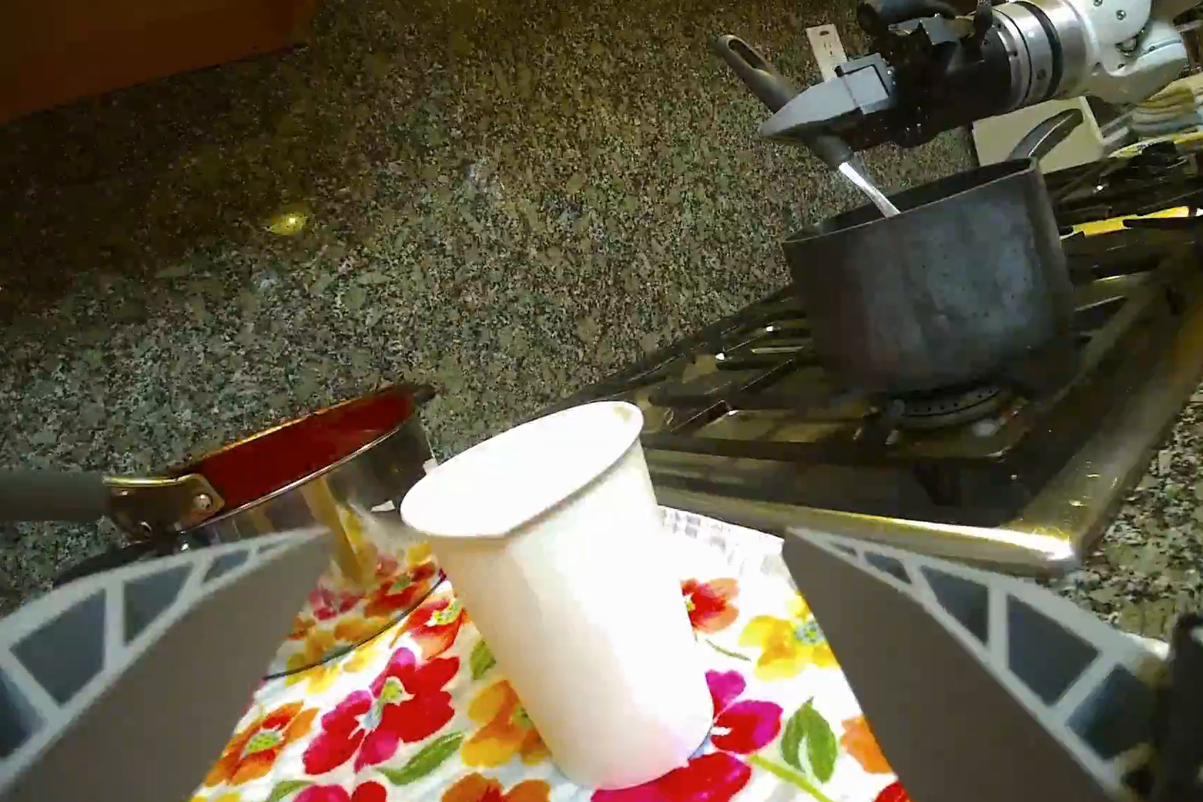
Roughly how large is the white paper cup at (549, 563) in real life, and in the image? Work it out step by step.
Physical size ~ 12.8 cm
Endpoints: (512, 429), (611, 788)
Apparent size = sqrt((611 - 512)**2 + (788 - 429)**2) = 372 px
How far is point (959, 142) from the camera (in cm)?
116.5
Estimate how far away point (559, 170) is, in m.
0.788
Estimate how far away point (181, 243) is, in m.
0.603
